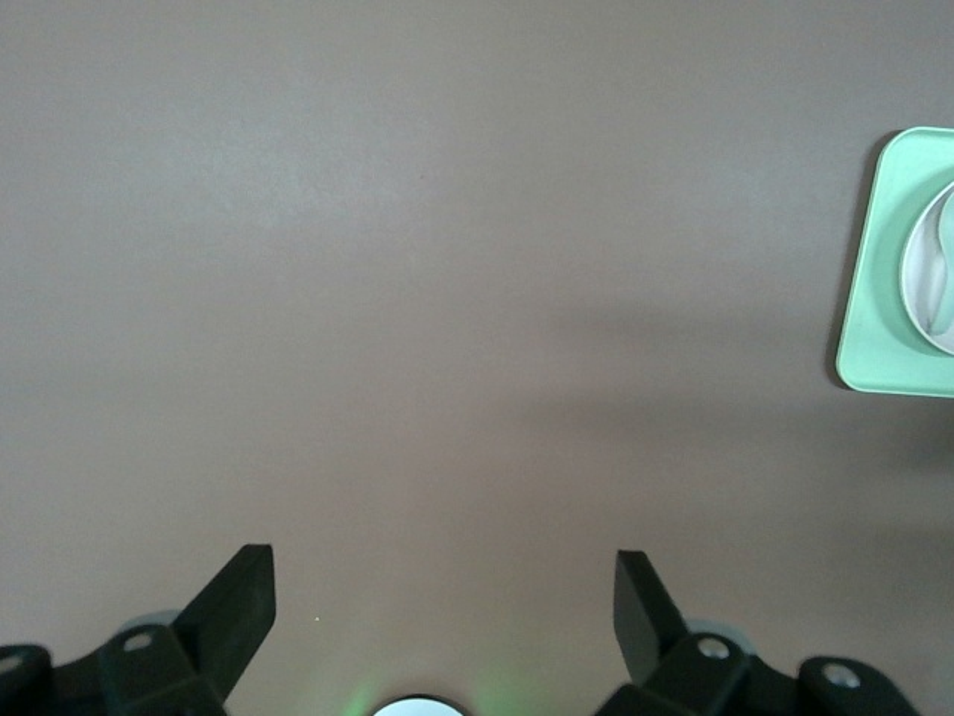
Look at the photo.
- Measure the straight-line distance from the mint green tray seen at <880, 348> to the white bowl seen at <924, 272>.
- The mint green tray seen at <880, 348> and the white bowl seen at <924, 272> are 85 millimeters apart.
